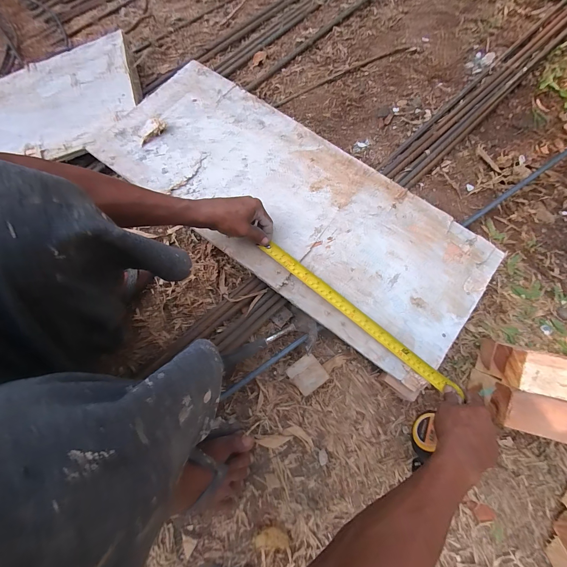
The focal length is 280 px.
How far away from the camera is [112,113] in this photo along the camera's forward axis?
1.896 feet

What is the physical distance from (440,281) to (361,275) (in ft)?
0.454

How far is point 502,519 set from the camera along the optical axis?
44.8cm

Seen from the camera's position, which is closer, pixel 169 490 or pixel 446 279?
pixel 169 490

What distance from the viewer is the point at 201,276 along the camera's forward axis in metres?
0.564

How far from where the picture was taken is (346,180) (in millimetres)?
538

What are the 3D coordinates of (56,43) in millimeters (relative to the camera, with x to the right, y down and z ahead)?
(-599, -631, 738)

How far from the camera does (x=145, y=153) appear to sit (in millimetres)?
536

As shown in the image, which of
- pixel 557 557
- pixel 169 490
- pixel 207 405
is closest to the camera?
pixel 169 490

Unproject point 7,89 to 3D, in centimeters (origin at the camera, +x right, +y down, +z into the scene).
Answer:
(-64.3, -45.3, 65.3)

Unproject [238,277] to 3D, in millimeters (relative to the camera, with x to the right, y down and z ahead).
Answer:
(-89, -12, 556)

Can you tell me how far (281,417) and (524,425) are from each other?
0.357m

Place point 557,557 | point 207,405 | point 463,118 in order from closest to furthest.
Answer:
point 207,405, point 557,557, point 463,118

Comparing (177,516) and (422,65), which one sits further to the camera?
(422,65)

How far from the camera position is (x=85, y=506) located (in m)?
0.126

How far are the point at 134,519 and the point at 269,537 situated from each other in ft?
1.396

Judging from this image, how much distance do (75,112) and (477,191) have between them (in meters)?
0.872

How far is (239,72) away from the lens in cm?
67.9

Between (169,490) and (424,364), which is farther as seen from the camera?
(424,364)

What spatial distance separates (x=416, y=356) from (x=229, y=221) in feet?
1.197

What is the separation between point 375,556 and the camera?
0.799 ft

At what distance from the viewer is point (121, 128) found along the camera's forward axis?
547mm

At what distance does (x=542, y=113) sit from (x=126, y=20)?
1.084 metres
